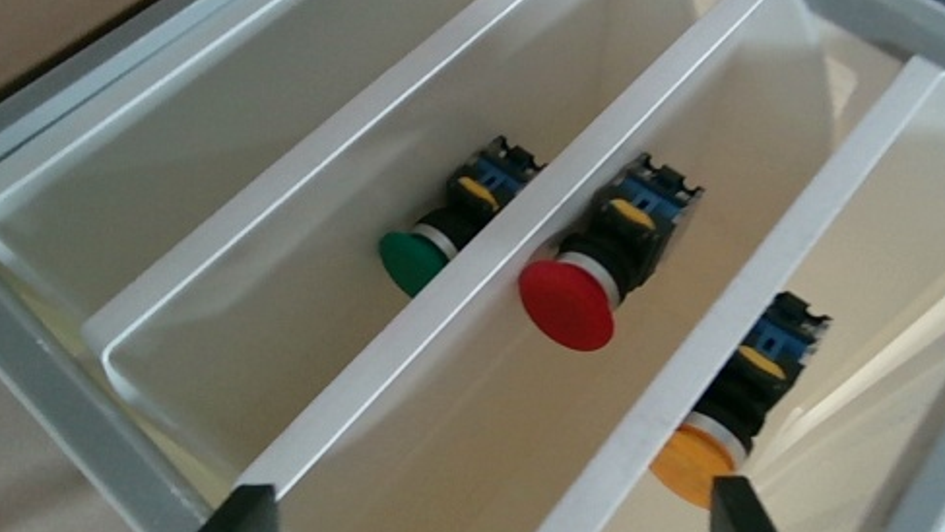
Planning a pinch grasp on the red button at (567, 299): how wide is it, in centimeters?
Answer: about 3 centimeters
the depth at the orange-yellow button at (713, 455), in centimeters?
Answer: about 22 centimeters
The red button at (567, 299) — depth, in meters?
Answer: about 0.23 meters
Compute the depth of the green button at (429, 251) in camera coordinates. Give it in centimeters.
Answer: about 25 centimeters
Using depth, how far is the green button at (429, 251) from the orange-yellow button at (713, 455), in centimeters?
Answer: about 11 centimeters
